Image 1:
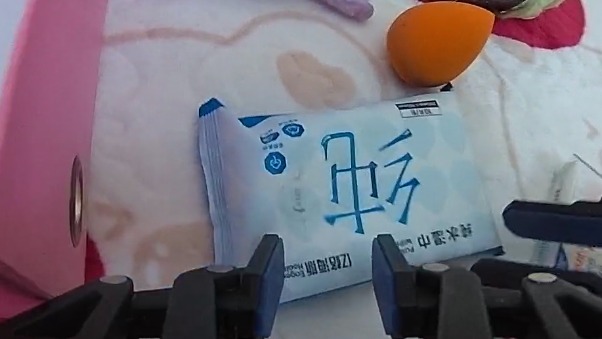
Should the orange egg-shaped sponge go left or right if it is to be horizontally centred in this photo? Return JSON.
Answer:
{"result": "left"}
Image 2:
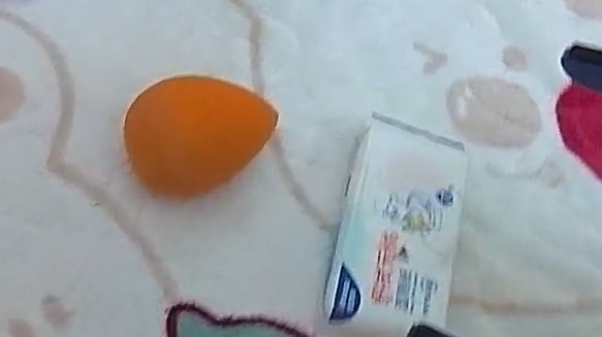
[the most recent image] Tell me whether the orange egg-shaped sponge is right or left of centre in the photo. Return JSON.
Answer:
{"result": "left"}
